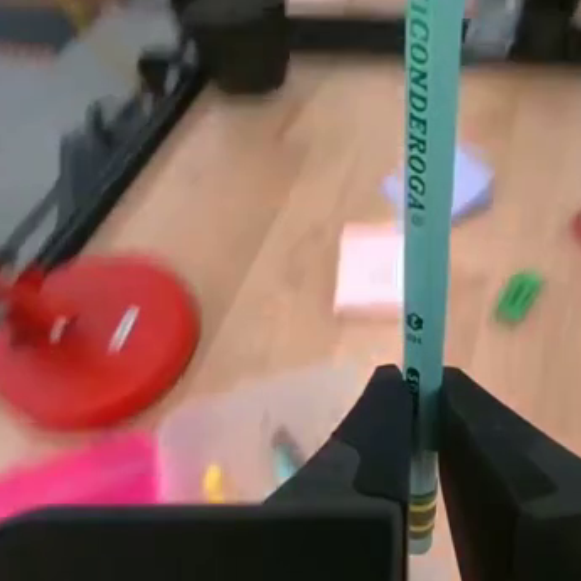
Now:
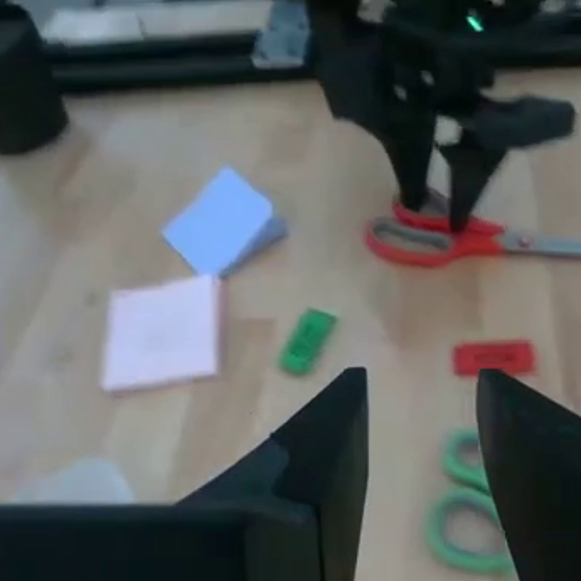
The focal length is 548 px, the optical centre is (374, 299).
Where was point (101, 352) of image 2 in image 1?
[328, 279]
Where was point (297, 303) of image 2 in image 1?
[506, 265]
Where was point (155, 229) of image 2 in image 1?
[371, 180]
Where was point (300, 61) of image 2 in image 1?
[509, 45]
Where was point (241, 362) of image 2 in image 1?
[456, 307]
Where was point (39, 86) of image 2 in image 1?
[278, 45]
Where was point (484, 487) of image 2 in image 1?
out of view
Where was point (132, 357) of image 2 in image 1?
[358, 289]
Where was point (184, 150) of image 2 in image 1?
[395, 115]
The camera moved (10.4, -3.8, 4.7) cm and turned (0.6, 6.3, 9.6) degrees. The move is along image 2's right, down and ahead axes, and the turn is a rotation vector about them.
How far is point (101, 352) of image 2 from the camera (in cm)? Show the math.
Same point in image 1: (328, 279)
Lens distortion: small
Corrected for the turn = (328, 279) rotated by (-0.6, -6.3, -9.6) degrees = (265, 298)
Parallax in x = 265 − 101 = 164 px
Pixels from centre = 265 − 374 = -109 px
Depth = (focal length × move right − pixels from centre × move ahead) ÷ parallax = (548 × 10.4 − (-109) × 4.7) ÷ 164 = (5699.2 − (-512.3)) ÷ 164 = 6211.5 ÷ 164 = 37.9 cm
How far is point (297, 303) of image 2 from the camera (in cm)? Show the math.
Same point in image 1: (506, 265)
Lens distortion: small
Corrected for the turn = (506, 265) rotated by (-0.6, -6.3, -9.6) degrees = (437, 255)
Parallax in x = 437 − 297 = 140 px
Pixels from centre = 437 − 374 = 63 px
Depth = (focal length × move right − pixels from centre × move ahead) ÷ parallax = (548 × 10.4 − 63 × 4.7) ÷ 140 = (5699.2 − 296.1) ÷ 140 = 5403.1 ÷ 140 = 38.6 cm
